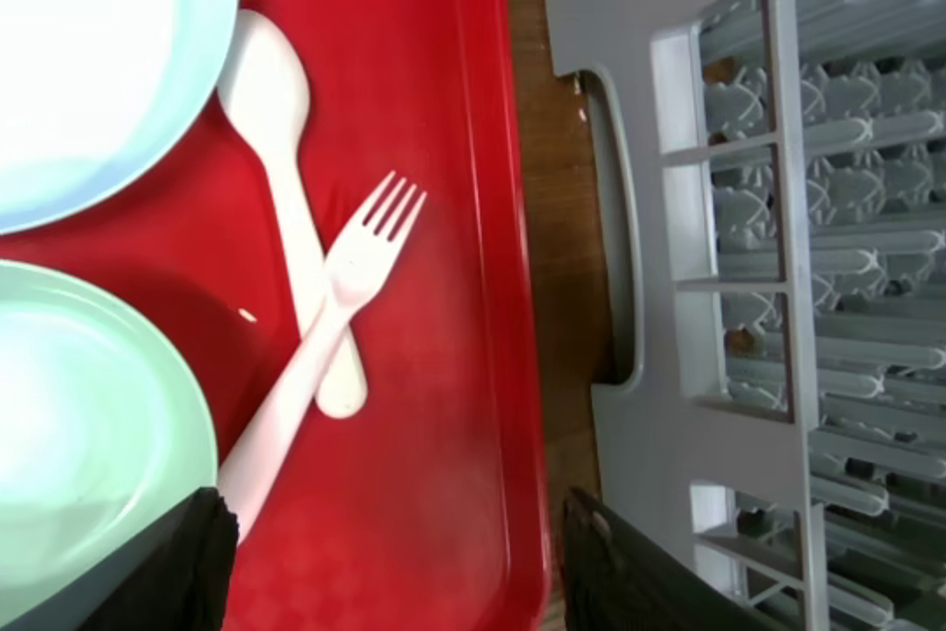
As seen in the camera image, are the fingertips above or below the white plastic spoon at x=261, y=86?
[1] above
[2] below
2
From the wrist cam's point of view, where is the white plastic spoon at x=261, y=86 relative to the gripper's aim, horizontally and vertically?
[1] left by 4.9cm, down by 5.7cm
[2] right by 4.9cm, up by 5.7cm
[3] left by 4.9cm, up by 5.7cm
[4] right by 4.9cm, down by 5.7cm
3
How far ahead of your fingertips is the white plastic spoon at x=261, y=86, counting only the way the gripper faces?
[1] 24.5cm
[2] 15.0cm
2
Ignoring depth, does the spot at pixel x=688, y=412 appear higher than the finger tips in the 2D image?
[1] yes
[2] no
1
